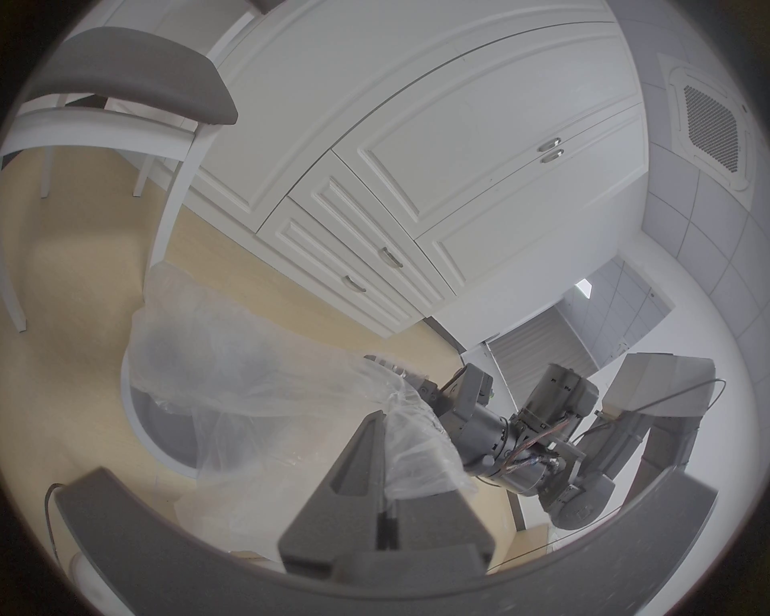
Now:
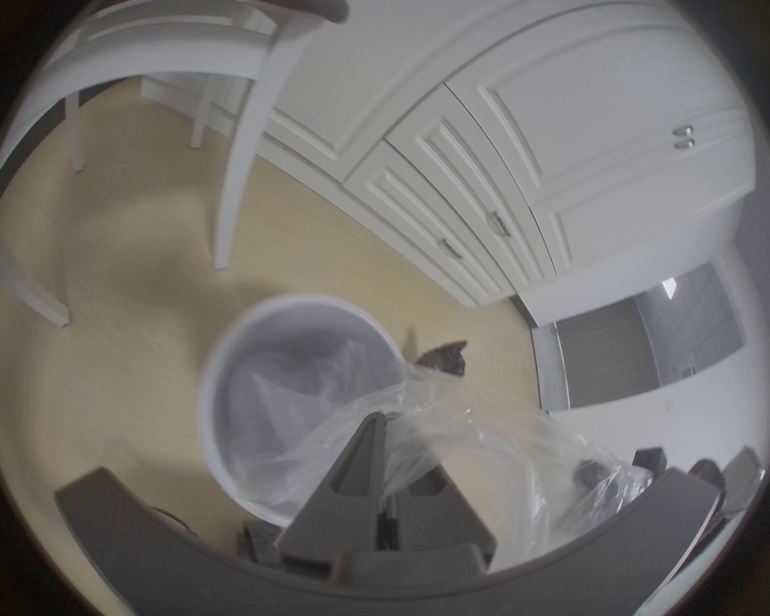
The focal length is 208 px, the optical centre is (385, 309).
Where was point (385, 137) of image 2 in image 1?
[288, 194]
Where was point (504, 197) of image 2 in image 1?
[390, 234]
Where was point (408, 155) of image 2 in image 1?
[307, 208]
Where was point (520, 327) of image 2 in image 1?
[447, 351]
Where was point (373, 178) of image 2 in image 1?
[281, 228]
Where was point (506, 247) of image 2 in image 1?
[402, 277]
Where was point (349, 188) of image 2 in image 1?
[262, 237]
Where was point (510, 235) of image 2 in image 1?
[403, 266]
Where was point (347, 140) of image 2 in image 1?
[259, 197]
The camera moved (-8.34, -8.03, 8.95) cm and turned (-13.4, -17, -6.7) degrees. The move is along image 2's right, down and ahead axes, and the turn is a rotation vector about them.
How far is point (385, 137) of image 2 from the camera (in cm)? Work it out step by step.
Match in image 1: (288, 194)
Lens distortion: too large to triangulate
Estimated depth ≈ 40.0 cm
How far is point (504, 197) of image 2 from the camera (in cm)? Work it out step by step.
Match in image 1: (390, 234)
Lens distortion: too large to triangulate
Estimated depth ≈ 47.5 cm
